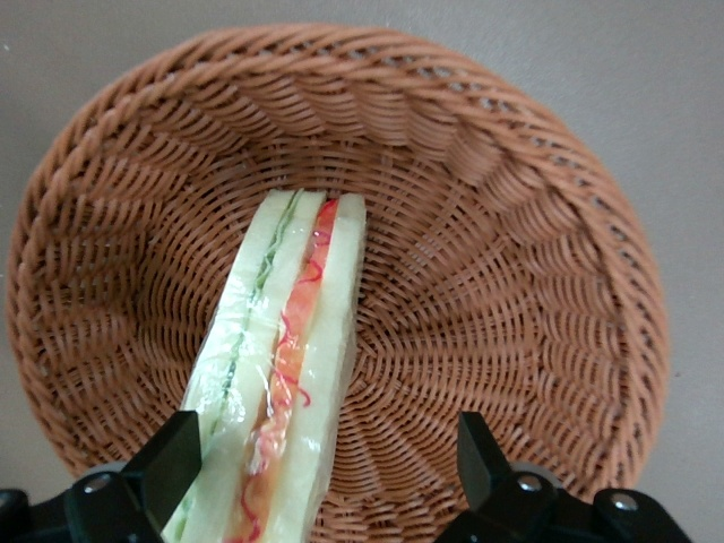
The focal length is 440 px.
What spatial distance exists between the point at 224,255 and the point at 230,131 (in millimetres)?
61

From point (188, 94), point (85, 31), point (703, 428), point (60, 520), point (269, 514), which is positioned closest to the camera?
point (60, 520)

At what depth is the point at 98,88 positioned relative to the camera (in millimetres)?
218

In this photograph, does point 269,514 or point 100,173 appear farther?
point 100,173

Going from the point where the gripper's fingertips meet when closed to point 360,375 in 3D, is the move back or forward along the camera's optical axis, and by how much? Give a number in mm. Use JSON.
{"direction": "forward", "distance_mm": 76}

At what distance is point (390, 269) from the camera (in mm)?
216

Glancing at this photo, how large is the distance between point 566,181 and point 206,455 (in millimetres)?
154

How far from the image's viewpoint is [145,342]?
0.810ft

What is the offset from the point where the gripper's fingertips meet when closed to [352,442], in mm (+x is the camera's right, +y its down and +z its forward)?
(5, 44, 92)

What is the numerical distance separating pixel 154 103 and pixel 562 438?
9.18 inches

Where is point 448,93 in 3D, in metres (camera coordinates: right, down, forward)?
(0.028, -0.062, 0.147)

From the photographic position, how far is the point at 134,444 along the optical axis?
0.25m

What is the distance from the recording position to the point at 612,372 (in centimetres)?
18.5

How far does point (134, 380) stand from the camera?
0.818 ft

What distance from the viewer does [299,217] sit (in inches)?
7.33

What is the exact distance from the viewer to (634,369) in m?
0.17

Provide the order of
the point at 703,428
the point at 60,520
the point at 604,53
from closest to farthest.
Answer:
the point at 60,520
the point at 604,53
the point at 703,428

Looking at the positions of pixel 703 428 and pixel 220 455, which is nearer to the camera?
pixel 220 455

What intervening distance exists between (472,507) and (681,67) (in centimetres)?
20.0

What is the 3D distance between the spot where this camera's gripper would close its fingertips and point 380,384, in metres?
0.08

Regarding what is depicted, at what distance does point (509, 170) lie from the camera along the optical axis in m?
0.17

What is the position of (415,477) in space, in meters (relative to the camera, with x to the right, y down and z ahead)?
(0.030, 0.119, 0.259)

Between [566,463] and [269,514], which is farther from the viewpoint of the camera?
[566,463]

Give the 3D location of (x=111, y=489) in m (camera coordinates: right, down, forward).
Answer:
(-0.060, 0.050, 0.103)

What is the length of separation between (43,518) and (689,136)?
0.27 m

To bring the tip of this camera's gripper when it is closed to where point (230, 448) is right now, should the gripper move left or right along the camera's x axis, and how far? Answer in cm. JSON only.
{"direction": "left", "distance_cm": 3.3}

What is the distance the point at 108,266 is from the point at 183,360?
0.212 ft
